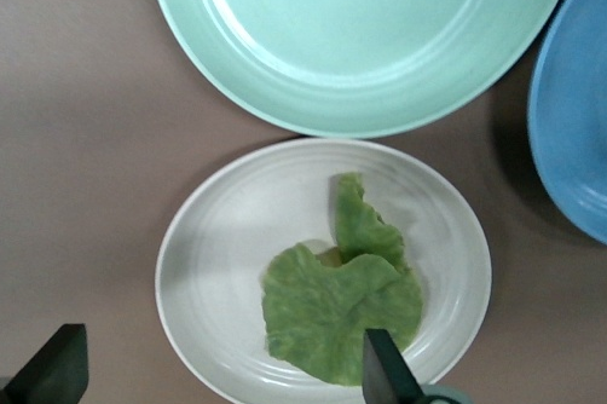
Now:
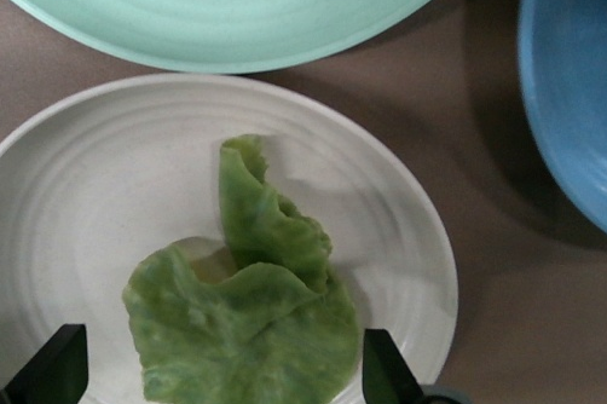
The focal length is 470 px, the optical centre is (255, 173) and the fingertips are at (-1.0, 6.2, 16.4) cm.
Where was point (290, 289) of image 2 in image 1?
[383, 272]
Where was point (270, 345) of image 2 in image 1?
[360, 314]
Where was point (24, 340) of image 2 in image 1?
[189, 312]
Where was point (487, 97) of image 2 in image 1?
[507, 145]
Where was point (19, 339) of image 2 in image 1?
[186, 311]
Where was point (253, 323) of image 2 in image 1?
[354, 296]
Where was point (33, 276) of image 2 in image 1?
[198, 267]
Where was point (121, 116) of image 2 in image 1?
[272, 162]
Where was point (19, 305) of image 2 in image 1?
[187, 287]
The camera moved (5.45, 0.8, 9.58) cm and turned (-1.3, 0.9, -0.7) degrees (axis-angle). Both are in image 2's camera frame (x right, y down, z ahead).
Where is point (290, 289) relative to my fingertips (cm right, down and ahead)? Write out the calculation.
In image 1: (383, 272)
Lens distortion: small
With the camera's turn undone = (383, 272) rotated by (1.3, -0.9, 0.7) degrees = (373, 262)
Shift in x = 373 - 290 = 83 px
Pixels from centre = 373 - 255 = 118 px
Depth = (focal length · move right - pixels from centre · move ahead) / shift = (470 · 5.45 - 118 · 9.58) / 83 = (2561.5 - 1130.44) / 83 = 1431.06 / 83 = 17.2 cm
Right of the camera = (x - centre x) · depth / focal length = (290 - 255) · 17.2 / 470 = 1.3 cm
Down from the camera = (y - centre y) · depth / focal length = (289 - 173) · 17.2 / 470 = 4.2 cm
From the fingertips = (right, down, depth) - fingertips = (1.3, 4.2, 17.2) - (-1.0, 6.2, 16.4) = (2.3, -2.0, 0.8) cm
Would the fingertips close on that exact spot? no
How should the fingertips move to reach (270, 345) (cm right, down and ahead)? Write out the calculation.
In image 1: (360, 314)
Lens distortion: small
With the camera's turn undone = (360, 314) rotated by (1.3, -0.9, 0.7) degrees = (350, 303)
Shift in x = 350 - 270 = 80 px
Pixels from centre = 350 - 255 = 95 px
Depth = (focal length · move right - pixels from centre · move ahead) / shift = (470 · 5.45 - 95 · 9.58) / 80 = (2561.5 - 910.1) / 80 = 1651.4 / 80 = 20.6 cm
Right of the camera = (x - centre x) · depth / focal length = (270 - 255) · 20.6 / 470 = 0.7 cm
Down from the camera = (y - centre y) · depth / focal length = (345 - 173) · 20.6 / 470 = 7.5 cm
From the fingertips = (right, down, depth) - fingertips = (0.7, 7.5, 20.6) - (-1.0, 6.2, 16.4) = (1.7, 1.3, 4.2) cm
Would the fingertips close on that exact spot? no
